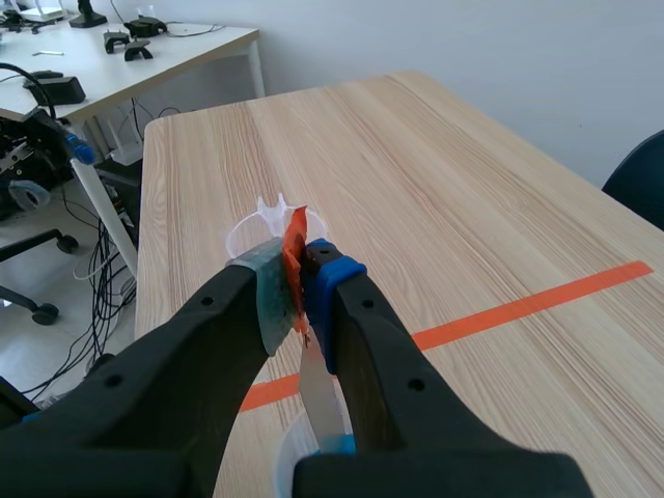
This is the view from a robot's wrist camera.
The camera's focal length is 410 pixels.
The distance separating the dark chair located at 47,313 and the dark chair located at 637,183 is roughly 66.7 inches.
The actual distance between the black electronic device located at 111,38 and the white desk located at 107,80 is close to 11.3 inches.
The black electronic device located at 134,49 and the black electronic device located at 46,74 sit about 10.9 inches from each other.
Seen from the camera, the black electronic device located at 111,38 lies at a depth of 47.4 inches.
